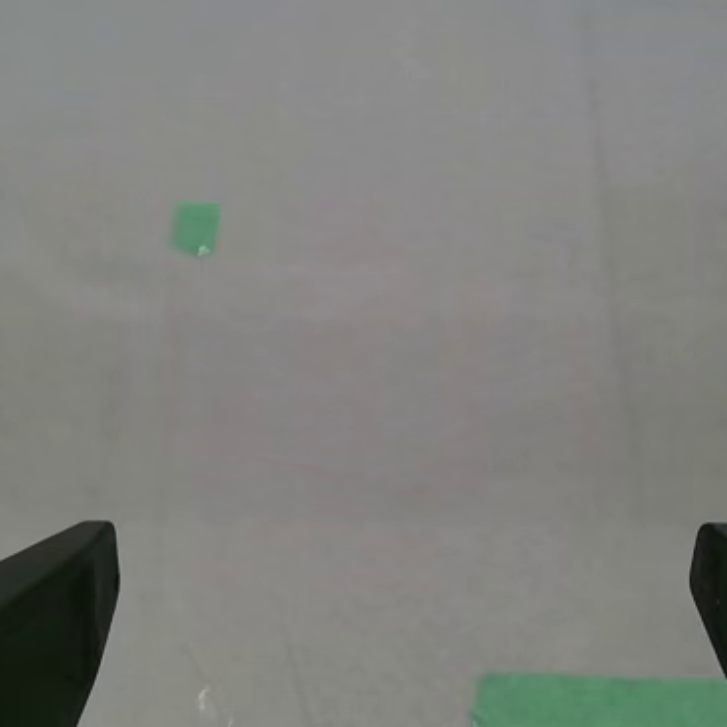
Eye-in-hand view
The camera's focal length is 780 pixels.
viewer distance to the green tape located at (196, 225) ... 32.6 centimetres
